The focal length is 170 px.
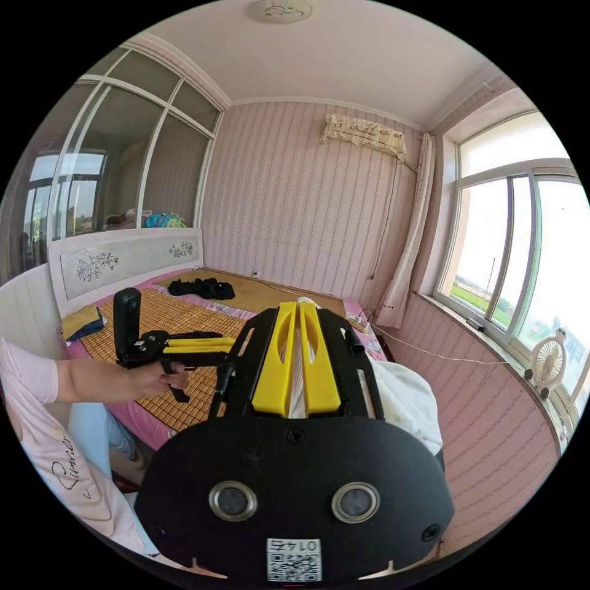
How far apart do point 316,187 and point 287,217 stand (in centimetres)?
46.8

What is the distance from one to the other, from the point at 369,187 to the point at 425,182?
0.637 m

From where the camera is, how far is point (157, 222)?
55.57 inches

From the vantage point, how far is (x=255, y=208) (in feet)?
5.837

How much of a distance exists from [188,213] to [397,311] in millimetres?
2838

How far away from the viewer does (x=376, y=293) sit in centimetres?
195.4

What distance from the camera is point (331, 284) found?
78.41 inches

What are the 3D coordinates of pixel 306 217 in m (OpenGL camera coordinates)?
(0.117, 0.927, -1.767)

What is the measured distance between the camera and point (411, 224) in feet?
4.932

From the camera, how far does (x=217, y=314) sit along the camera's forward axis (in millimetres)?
1113

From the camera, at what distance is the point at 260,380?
2.63 inches

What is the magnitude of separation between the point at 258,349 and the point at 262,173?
2173 millimetres

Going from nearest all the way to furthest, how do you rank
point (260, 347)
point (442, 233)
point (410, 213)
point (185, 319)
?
point (260, 347) → point (185, 319) → point (442, 233) → point (410, 213)

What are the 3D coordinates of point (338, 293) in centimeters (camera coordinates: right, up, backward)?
(50.9, 9.6, -201.4)

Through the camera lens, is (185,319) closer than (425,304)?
Yes

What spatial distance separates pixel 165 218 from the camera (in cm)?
149.1

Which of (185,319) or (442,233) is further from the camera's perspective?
(442,233)

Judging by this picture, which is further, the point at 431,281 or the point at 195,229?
the point at 195,229

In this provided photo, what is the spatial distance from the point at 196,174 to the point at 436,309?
10.030ft

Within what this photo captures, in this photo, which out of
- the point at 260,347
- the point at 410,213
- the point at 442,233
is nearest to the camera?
the point at 260,347

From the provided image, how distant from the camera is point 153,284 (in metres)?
1.267

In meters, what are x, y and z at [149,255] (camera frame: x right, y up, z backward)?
(-1.389, 0.429, -1.239)

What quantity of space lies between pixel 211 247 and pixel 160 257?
718 millimetres
